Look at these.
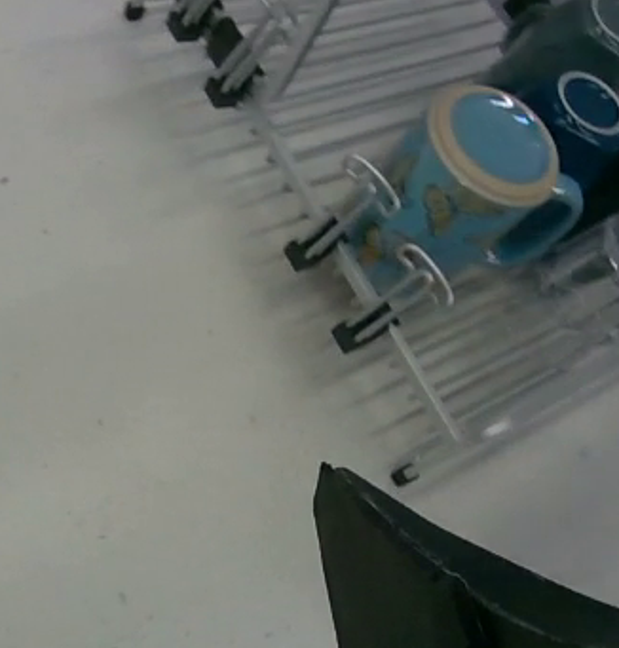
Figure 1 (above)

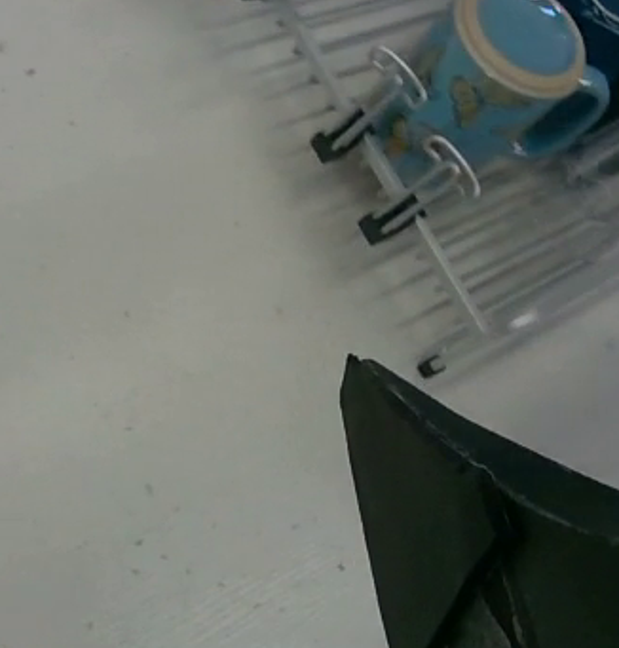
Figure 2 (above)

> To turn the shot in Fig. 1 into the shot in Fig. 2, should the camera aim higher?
no
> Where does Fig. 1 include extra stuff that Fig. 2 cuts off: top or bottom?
top
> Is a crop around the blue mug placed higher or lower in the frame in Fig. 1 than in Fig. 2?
lower
